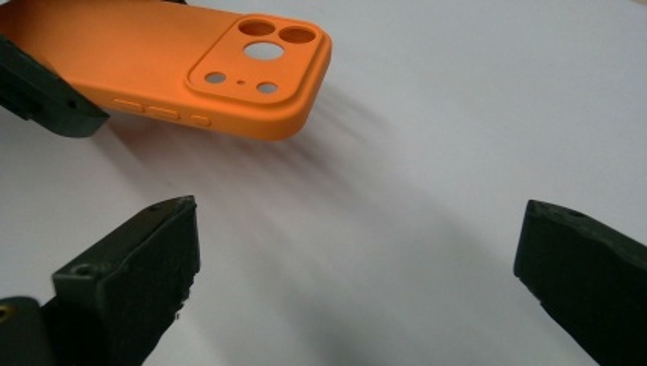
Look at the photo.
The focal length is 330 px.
### Need depth of the case at (176, 58) from the camera.
(1) 189mm (2) 132mm
2

### What distance separates pixel (302, 165) from the camera?
(1) 295mm (2) 182mm
2

### Which has more distance from the camera: pixel (565, 19) or pixel (508, 232)?
(1) pixel (565, 19) (2) pixel (508, 232)
1

### How far back from the lens is pixel (202, 73)?
(1) 433mm (2) 125mm (3) 233mm
2

### Give the depth of pixel (318, 171) relative to the camera.
(1) 180mm (2) 72mm (3) 284mm (4) 113mm
1

### is the camera less than 80mm away from pixel (415, 144)
(1) Yes (2) No
2

### I want to know how far pixel (429, 160) is from the camera.
(1) 128mm (2) 363mm (3) 181mm (4) 256mm
3

